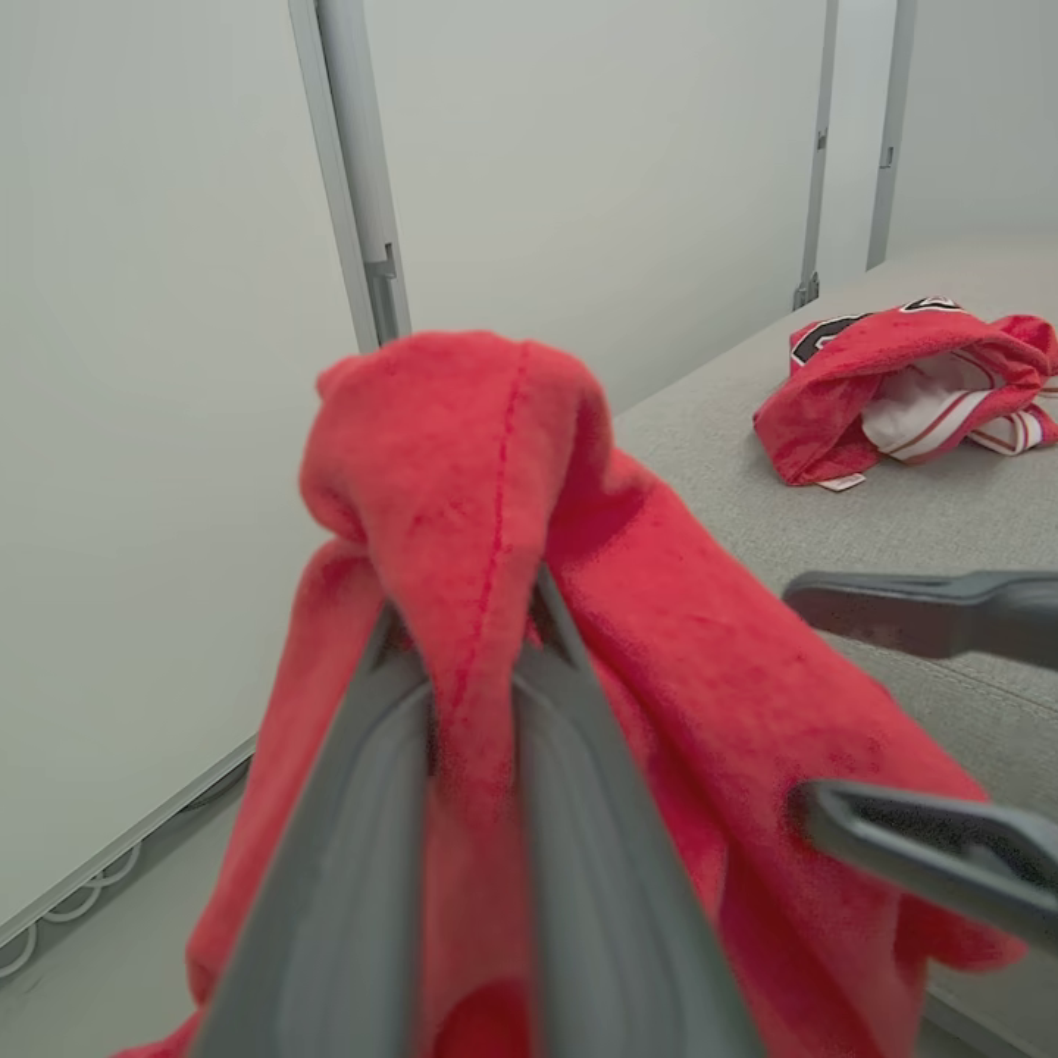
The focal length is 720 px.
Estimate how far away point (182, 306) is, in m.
0.575
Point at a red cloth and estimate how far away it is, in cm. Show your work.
Location: (919, 379)
Edge pixels: (900, 306), (922, 460)
Size in pixels = sqrt((922 - 900)^2 + (460 - 306)^2) = 156 px
Physical size: about 9.8 cm
Distance from the camera = focal length * physical size / size in pixels = 720 * 9.8 / 156 = 45.2 cm
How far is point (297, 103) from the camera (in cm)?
60.1
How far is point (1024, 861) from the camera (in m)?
0.079
